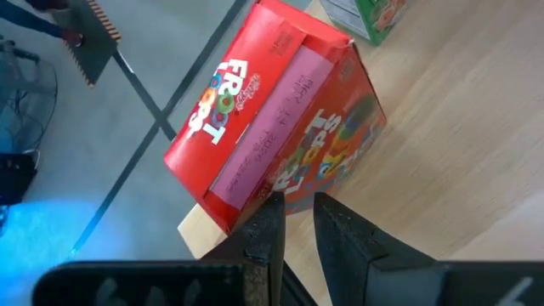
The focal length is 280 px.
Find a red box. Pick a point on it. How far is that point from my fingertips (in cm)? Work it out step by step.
Where the fingertips would meet: pixel (299, 203), depth ≈ 11.0 cm
Red box: pixel (286, 121), depth ≈ 8.4 cm
Ahead = object depth − fingertip depth = 8.4 − 11.0 = -2.6 cm
Right of the fingertips ≈ -0.7 cm
Down from the fingertips ≈ -2.9 cm
Distance = √(ahead² + right² + down²) = √((-2.6)² + (-0.7)² + (-2.9)²) = 4.0 cm
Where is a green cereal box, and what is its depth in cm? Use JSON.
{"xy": [367, 17], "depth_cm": 15.7}
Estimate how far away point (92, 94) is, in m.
2.169
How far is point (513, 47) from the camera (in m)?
0.155
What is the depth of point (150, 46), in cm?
185.7
